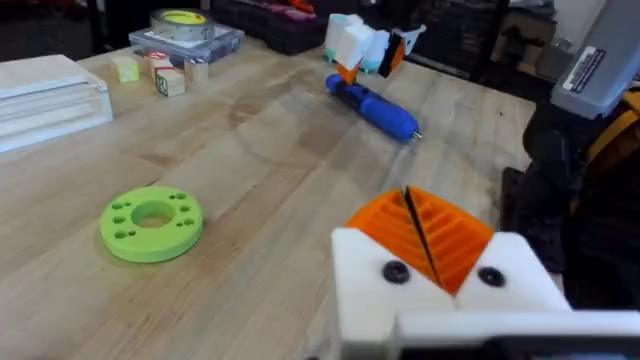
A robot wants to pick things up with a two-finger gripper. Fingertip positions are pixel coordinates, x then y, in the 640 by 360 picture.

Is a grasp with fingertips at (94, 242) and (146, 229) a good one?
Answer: Yes

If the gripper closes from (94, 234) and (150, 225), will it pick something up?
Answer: Yes

